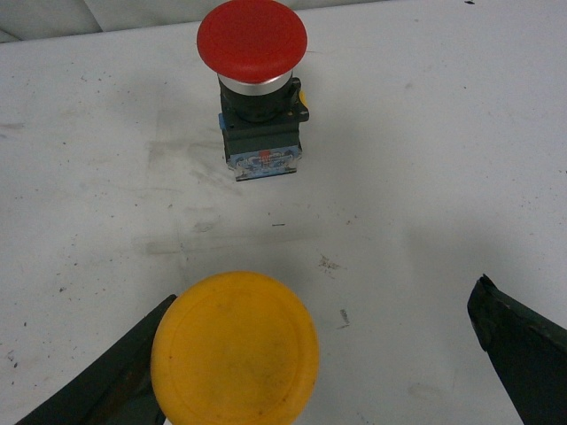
### camera to the yellow button at (235,348) distance pls
In cm, please.
Around 7.4 centimetres.

### Give me the depth of point (537,57). In cm, please.
Around 22.3 centimetres.

### How far is the red-capped button at (252,40) from me, looking through this camera in cm?
Around 12.1 centimetres.

### What distance separates point (512,269) from the camera in cm?
Around 16.7 centimetres.

### what depth is point (267,288) at
In cm, please.
Around 8.0 centimetres.

